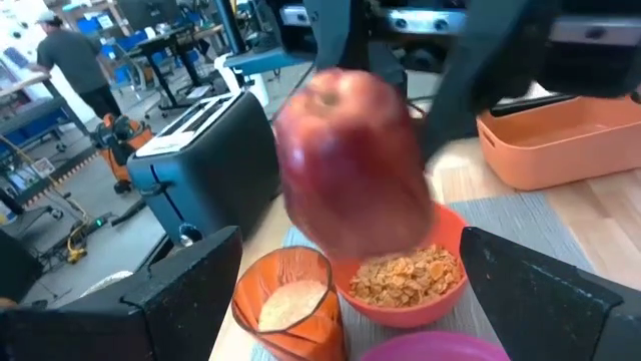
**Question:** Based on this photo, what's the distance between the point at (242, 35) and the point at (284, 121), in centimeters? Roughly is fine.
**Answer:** 108 centimeters

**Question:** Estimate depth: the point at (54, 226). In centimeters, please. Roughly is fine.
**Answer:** 261 centimeters

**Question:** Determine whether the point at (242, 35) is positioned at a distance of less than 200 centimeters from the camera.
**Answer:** yes

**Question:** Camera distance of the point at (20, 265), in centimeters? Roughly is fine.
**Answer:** 202 centimeters

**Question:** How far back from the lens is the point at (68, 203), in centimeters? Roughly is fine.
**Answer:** 272 centimeters

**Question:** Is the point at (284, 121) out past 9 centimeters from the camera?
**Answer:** yes

